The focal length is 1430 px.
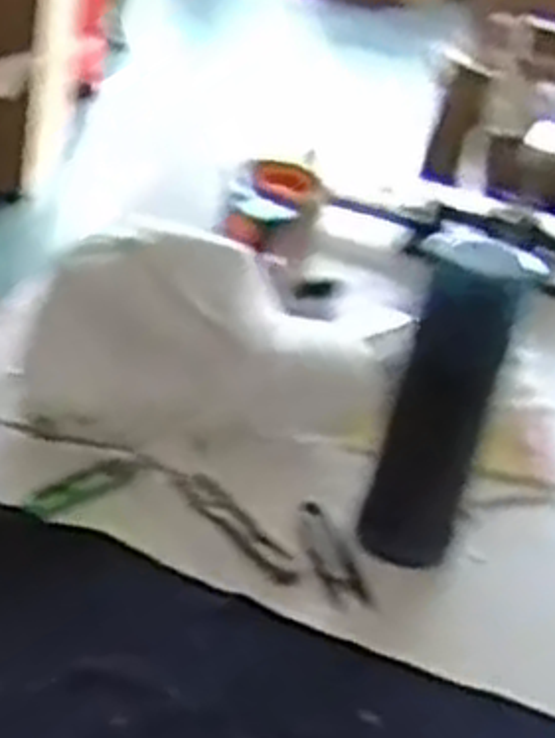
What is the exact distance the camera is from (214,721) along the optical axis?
740 mm

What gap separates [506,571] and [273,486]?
161 mm

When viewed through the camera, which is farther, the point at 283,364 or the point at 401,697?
the point at 283,364

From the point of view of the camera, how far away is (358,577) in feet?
2.888

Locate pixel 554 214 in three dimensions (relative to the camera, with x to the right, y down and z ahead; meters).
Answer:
(0.267, -0.149, 1.455)

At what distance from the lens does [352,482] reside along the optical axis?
947 millimetres

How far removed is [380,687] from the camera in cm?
79.3

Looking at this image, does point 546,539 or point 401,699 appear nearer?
point 401,699

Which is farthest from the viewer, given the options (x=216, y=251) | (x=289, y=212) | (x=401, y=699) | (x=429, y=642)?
(x=289, y=212)

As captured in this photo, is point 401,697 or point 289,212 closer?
point 401,697

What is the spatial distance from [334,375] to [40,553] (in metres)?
0.254

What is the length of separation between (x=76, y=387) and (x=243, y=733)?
0.294 meters

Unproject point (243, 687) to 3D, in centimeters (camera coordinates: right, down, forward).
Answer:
(-1.8, 17.2, 76.6)

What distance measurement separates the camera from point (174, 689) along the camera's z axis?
0.745 meters

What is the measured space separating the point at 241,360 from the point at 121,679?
0.945ft

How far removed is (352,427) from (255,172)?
15.27 inches

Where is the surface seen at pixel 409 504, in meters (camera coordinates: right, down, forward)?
(0.081, 0.083, 0.889)

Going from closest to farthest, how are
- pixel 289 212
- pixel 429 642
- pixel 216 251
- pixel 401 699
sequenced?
1. pixel 401 699
2. pixel 429 642
3. pixel 216 251
4. pixel 289 212

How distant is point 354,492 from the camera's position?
3.079 ft

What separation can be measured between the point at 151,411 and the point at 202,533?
0.100 m

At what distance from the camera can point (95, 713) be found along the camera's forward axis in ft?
2.318

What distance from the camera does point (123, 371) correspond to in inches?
37.29

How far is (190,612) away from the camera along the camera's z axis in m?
0.817
